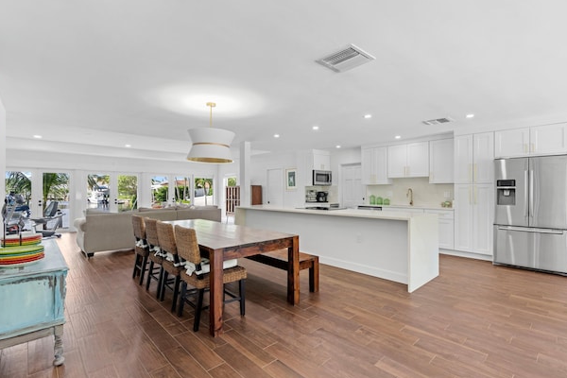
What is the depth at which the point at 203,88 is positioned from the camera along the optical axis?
126 inches

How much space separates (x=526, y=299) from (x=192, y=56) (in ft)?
14.2

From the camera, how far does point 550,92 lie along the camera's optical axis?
3.45 m

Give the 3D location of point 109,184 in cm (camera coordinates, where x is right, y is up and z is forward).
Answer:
(-566, 14, 946)

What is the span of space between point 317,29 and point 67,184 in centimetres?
950

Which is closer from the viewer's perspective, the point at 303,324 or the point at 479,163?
the point at 303,324

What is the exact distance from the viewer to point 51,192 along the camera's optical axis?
843 cm

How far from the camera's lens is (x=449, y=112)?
4279mm

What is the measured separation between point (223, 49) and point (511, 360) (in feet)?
10.5

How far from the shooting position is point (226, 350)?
2.25 m

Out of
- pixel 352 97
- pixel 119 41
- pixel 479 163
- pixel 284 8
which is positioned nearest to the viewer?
pixel 284 8

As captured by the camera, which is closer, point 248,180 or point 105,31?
point 105,31

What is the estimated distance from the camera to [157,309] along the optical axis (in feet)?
9.80

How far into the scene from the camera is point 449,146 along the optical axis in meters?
5.83

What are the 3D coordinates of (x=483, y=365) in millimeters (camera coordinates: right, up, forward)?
(1402, -1239, 2095)

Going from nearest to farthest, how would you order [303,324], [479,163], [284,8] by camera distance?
[284,8] → [303,324] → [479,163]

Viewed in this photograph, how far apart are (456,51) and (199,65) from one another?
2.17 m

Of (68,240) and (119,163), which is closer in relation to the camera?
(68,240)

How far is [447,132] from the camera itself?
570cm

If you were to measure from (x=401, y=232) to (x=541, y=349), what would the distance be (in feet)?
5.73

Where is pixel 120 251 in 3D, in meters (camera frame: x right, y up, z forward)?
(-3.24, -1.25, 5.79)

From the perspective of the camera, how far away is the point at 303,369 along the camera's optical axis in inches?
79.3

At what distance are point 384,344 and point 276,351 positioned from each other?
2.81ft
